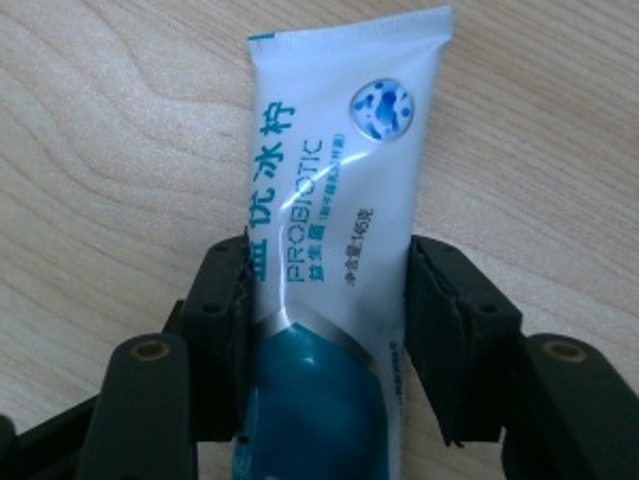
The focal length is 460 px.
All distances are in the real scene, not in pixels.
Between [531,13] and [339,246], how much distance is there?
86 millimetres

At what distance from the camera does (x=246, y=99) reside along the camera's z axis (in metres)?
0.116

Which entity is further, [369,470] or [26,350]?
[26,350]

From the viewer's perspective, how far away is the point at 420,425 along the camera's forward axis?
0.113 metres

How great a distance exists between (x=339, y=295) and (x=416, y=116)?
3.4 cm

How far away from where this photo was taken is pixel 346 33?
0.083m

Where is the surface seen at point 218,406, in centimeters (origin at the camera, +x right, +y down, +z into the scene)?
(-1.6, 2.6, 7.1)

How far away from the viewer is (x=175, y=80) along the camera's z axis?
116 mm

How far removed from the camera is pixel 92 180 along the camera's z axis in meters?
0.113

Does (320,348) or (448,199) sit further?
(448,199)

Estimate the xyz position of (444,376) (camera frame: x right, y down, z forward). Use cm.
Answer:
(2.0, 2.2, 7.7)

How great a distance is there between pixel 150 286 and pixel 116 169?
0.101ft

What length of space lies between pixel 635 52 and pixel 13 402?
0.177 meters

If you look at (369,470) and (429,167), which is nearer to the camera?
(369,470)

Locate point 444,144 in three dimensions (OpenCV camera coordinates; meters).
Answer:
(0.031, -0.024, 0.117)

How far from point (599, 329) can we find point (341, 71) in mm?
89

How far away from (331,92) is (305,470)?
6.4cm

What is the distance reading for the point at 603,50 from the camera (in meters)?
0.120

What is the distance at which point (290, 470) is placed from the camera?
0.075 metres

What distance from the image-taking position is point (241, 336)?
0.075 m

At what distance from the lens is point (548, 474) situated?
0.198ft
